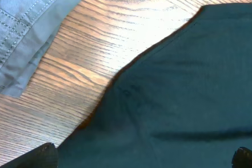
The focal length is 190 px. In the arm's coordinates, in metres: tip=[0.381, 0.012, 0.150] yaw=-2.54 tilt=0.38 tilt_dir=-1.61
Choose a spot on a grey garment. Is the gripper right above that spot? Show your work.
Grey garment: pixel (3, 48)
Spot straight below the gripper: (117, 95)
Offset right in the image ≈ -0.102 m
Offset up in the image ≈ 0.056 m
Image right, in the arm's axes = (cos(yaw), sin(yaw)) = (cos(-2.54), sin(-2.54)) = (-0.824, -0.566)
Image up, in the arm's axes = (-sin(yaw), cos(yaw)) = (0.566, -0.824)
Move = offset right · image right + offset up · image up = -0.102 · (-0.824, -0.566) + 0.056 · (0.566, -0.824) = (0.116, 0.012) m
Target = tip + move = (0.381, 0.012) + (0.116, 0.012) = (0.497, 0.024) m
Length of the move = √(0.116² + 0.012²) = 0.117 m
Lined up (within 0.02 m)? 0.117 ≥ 0.02, so no
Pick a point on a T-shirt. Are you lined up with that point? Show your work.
T-shirt: pixel (220, 82)
Spot straight below the gripper: (117, 95)
Offset right in the image ≈ 0.153 m
Offset up in the image ≈ 0.016 m
Image right, in the arm's axes = (cos(yaw), sin(yaw)) = (cos(-2.54), sin(-2.54)) = (-0.824, -0.566)
Image up, in the arm's axes = (-sin(yaw), cos(yaw)) = (0.566, -0.824)
Move = offset right · image right + offset up · image up = 0.153 · (-0.824, -0.566) + 0.016 · (0.566, -0.824) = (-0.117, -0.100) m
Target = tip + move = (0.381, 0.012) + (-0.117, -0.100) = (0.264, -0.088) m
Length of the move = √((-0.117)² + (-0.100)²) = 0.154 m
Lined up (within 0.02 m)? 0.154 ≥ 0.02, so no
